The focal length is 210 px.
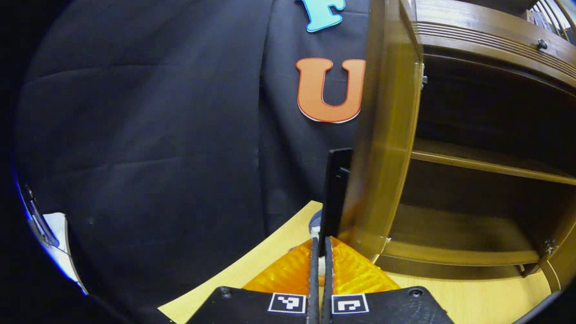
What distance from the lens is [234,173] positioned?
739mm

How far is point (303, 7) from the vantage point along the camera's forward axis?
63.5 centimetres

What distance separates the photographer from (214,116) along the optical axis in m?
0.633

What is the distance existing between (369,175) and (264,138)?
736 mm

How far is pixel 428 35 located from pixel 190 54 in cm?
61.8

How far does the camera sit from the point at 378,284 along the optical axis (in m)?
0.075

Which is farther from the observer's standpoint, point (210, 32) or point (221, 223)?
point (221, 223)

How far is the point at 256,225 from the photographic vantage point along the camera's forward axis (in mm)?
864

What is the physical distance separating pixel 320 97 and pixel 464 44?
56.9cm

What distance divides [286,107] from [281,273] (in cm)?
74.3

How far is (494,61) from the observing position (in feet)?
0.522

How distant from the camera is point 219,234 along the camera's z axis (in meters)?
0.732

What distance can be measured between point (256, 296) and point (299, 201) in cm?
87.7

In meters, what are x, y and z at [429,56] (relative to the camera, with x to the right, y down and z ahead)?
(0.221, -0.196, 0.235)

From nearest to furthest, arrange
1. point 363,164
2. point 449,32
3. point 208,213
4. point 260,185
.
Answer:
point 363,164 < point 449,32 < point 208,213 < point 260,185

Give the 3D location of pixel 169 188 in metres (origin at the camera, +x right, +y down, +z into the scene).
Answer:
(-0.374, 0.098, 0.568)

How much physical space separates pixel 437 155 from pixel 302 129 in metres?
0.565

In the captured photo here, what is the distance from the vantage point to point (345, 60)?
2.123 feet

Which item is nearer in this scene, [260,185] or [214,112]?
[214,112]

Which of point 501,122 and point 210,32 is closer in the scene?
point 501,122

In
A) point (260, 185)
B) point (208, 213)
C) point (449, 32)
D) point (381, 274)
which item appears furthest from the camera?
point (260, 185)

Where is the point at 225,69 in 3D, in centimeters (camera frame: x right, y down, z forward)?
(-22.5, -34.1, 60.8)

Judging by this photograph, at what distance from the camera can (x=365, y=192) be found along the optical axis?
4.82 inches
